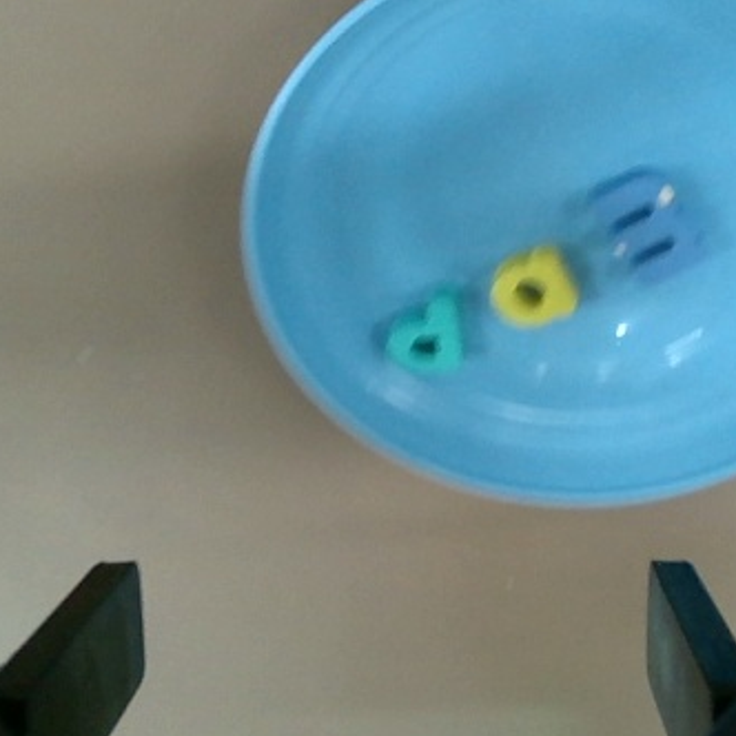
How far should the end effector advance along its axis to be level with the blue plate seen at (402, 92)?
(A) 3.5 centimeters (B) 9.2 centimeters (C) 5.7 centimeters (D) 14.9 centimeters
B
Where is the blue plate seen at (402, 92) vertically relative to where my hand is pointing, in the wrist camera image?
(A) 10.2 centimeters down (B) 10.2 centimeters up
B
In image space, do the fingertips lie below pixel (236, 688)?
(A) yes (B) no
B
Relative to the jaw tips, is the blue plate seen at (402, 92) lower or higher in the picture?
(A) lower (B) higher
B
